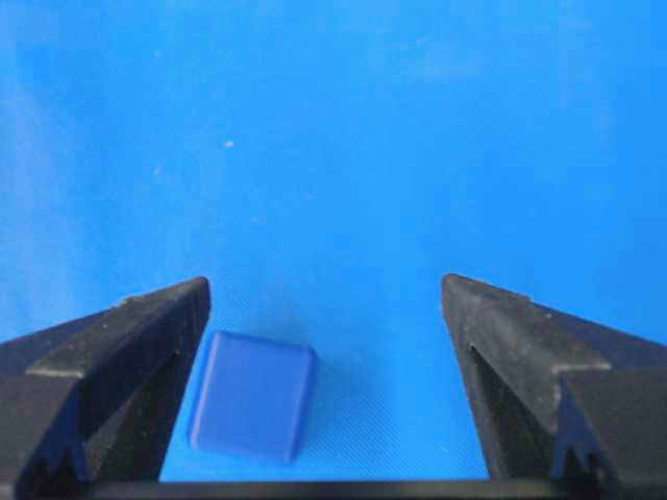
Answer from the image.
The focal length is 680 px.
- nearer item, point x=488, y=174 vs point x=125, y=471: point x=125, y=471
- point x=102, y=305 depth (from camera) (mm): 277
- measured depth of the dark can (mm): no dark can in view
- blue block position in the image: x=252, y=396
